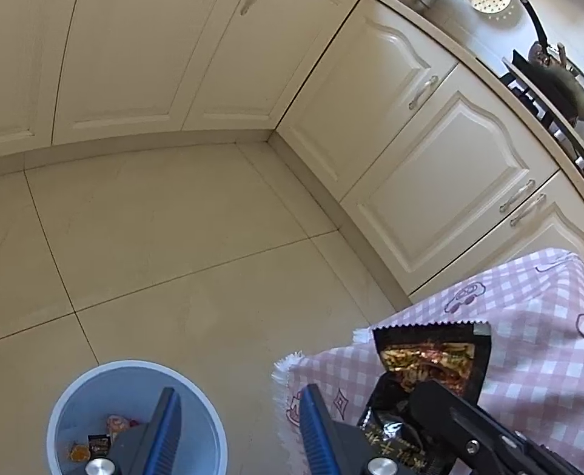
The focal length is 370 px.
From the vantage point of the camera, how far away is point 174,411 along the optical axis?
0.10 m

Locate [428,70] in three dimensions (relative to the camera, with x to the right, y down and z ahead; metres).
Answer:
(0.424, -0.518, 1.011)

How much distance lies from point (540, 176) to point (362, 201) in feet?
2.01

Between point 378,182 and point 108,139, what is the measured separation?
857mm

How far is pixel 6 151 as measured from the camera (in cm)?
74.8

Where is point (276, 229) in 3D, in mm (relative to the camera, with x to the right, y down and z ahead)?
(-50, -25, 1205)

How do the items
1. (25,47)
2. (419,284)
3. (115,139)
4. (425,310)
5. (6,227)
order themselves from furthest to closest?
(419,284), (115,139), (6,227), (25,47), (425,310)

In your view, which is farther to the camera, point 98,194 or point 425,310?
point 98,194

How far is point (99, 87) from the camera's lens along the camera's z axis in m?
0.82

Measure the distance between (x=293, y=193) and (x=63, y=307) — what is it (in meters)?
0.90

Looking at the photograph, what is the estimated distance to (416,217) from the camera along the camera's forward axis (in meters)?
1.15

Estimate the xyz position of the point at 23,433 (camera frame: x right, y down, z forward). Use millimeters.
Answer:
(-494, 348, 487)

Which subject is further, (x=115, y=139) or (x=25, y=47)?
(x=115, y=139)

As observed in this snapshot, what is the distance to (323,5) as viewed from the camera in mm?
1027

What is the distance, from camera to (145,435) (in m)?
0.08

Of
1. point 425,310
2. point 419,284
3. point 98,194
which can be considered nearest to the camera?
point 425,310

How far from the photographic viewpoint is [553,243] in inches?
33.68

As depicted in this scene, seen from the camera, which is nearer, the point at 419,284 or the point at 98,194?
the point at 98,194

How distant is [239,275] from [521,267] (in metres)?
0.74

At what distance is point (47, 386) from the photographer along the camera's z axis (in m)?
0.57

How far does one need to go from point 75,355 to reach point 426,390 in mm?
734

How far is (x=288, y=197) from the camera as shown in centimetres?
134.9

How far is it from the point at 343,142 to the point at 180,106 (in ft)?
1.84
